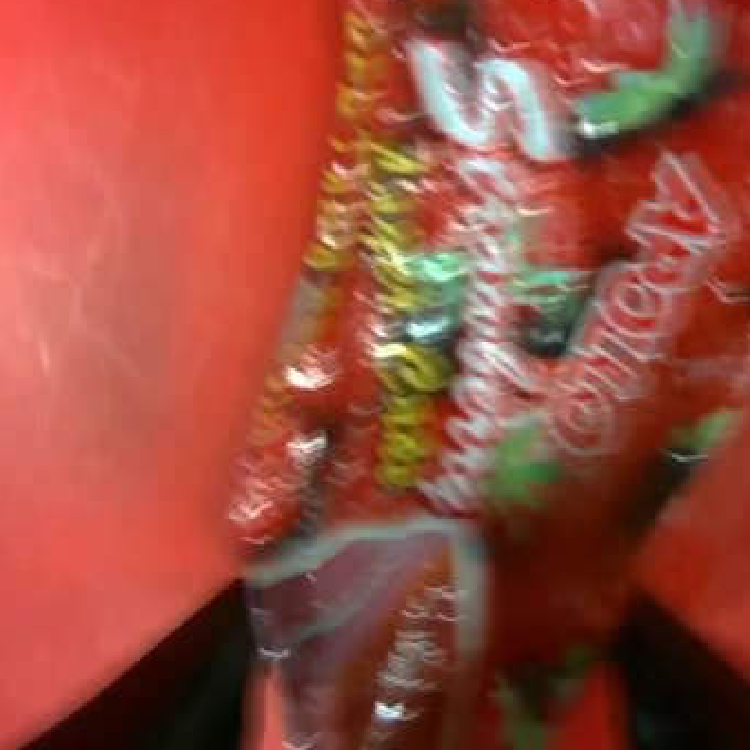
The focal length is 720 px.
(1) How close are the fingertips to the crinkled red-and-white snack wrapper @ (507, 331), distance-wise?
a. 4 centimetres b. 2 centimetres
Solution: a
